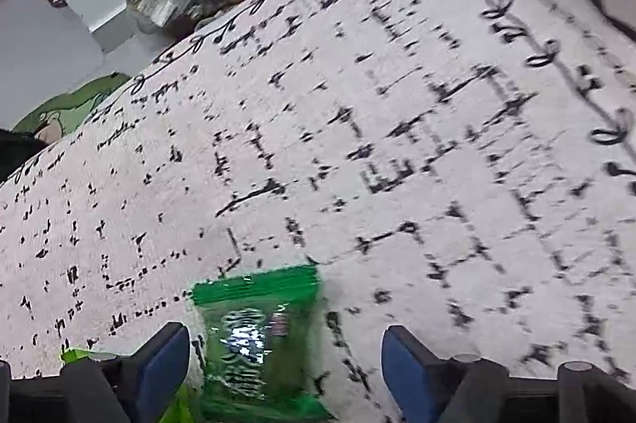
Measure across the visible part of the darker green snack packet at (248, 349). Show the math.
Real size ≈ 3.5 cm
Edges: (205, 354), (308, 344)
Size in pixels = √((308 − 205)² + (354 − 344)²) = 103 px
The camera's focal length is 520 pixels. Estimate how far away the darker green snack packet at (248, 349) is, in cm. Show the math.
Distance = focal length × real size / size in pixels = 520 × 3.5 / 103 = 17.7 cm
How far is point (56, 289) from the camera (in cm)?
25.2
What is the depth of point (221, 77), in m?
0.271
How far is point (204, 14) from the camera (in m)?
1.065
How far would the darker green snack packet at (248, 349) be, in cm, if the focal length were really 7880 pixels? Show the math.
Distance = focal length × real size / size in pixels = 7880 × 3.5 / 103 = 267.8 cm
